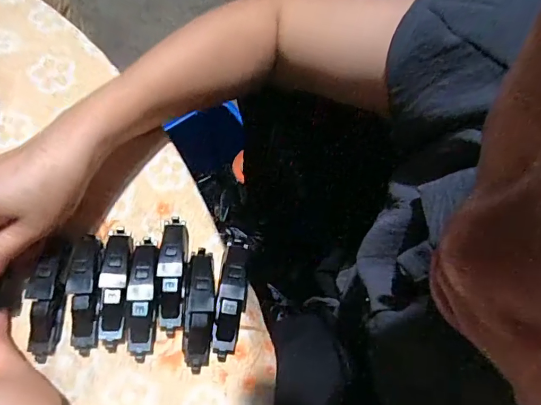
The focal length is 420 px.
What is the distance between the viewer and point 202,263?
1.007 ft

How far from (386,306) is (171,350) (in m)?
0.157

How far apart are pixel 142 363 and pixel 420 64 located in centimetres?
27.0

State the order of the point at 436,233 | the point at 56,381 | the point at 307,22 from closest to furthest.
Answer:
1. the point at 436,233
2. the point at 56,381
3. the point at 307,22

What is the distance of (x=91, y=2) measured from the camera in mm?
1269

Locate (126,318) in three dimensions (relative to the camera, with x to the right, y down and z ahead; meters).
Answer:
(-0.098, 0.079, 0.288)

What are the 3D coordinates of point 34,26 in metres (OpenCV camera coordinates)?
(-0.211, -0.158, 0.379)

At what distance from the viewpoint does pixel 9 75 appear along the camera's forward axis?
1.171 ft

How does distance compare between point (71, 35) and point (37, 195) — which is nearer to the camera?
point (37, 195)

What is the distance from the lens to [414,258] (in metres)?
0.258

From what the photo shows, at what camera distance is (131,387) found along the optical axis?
285 millimetres

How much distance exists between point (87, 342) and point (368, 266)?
0.213m

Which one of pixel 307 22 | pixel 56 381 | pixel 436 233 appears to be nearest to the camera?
pixel 436 233

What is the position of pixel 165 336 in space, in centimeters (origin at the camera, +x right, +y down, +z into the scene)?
(-7.4, 9.4, 29.8)

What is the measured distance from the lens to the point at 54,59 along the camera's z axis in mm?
367

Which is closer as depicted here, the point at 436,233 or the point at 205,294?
the point at 436,233

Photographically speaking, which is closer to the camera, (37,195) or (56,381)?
(37,195)

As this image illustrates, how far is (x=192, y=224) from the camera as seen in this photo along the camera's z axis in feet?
1.070

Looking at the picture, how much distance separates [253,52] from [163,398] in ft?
0.904

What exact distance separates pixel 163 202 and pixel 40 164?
3.75 inches

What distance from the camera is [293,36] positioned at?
355 millimetres

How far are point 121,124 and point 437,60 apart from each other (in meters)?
0.211

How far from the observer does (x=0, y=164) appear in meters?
0.258
